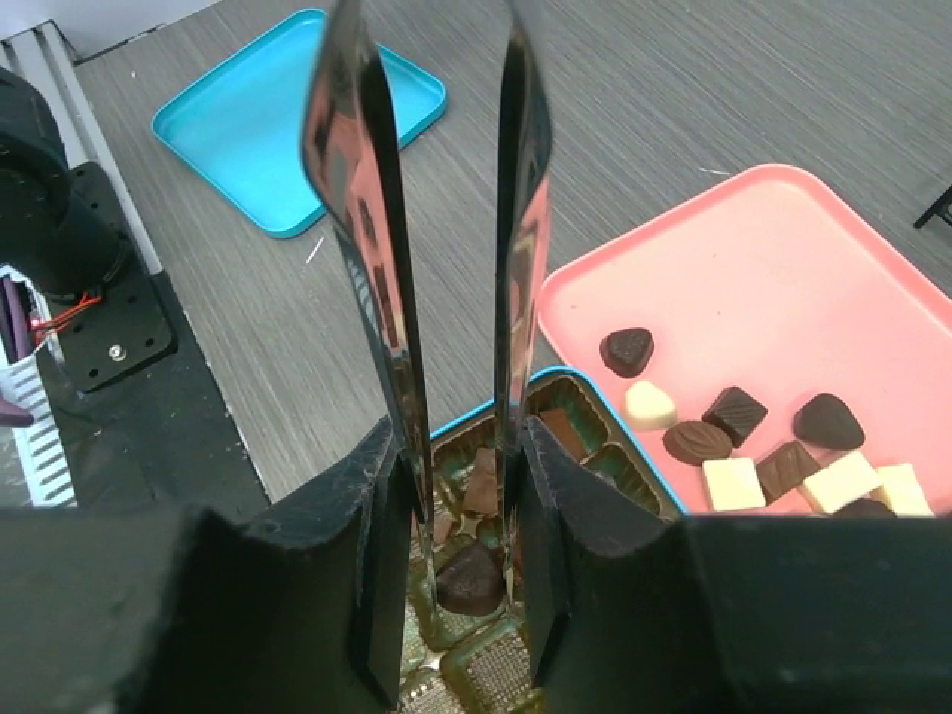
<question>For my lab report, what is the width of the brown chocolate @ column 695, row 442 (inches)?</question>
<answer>Around 1.0 in</answer>
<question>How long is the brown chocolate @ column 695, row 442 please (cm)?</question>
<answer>Around 3.6 cm</answer>
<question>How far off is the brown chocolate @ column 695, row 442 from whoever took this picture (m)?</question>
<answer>Around 0.324 m</answer>
